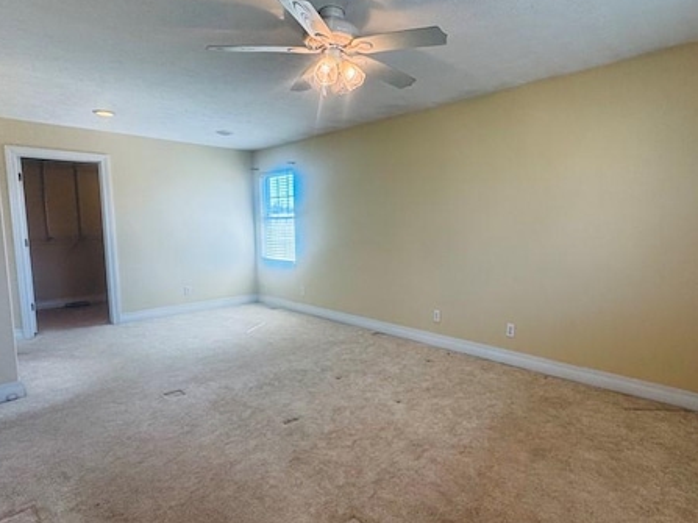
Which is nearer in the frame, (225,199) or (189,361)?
(189,361)

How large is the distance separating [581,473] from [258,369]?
2.63 metres

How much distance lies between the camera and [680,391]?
2584mm

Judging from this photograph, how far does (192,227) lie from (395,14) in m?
4.74

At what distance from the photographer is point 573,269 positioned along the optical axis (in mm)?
3078

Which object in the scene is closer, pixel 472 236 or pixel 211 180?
pixel 472 236

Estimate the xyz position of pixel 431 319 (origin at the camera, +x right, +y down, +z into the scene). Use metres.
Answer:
(0.89, 0.61, 4.24)

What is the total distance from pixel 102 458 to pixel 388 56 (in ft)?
9.92

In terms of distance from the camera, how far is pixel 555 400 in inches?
111

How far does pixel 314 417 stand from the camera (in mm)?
2762

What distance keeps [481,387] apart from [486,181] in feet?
5.92

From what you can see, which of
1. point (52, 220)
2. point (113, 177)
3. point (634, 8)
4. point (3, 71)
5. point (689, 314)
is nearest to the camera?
point (634, 8)

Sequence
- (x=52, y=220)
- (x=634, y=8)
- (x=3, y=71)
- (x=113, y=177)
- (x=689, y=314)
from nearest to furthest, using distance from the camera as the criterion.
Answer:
(x=634, y=8)
(x=689, y=314)
(x=3, y=71)
(x=113, y=177)
(x=52, y=220)

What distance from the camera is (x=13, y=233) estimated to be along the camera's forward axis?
5007 mm

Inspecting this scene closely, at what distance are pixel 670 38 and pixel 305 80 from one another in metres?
2.31

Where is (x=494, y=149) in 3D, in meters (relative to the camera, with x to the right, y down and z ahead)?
(1.31, -1.00, 3.55)

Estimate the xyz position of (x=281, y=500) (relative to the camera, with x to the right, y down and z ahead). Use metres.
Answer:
(-0.30, 1.12, 1.97)

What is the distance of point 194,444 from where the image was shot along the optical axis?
8.25 feet

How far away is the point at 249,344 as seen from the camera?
4499 millimetres

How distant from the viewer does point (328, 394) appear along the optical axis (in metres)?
3.13

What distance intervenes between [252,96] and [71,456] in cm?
290

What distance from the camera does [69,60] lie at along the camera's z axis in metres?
3.03

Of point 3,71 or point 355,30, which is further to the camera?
point 3,71
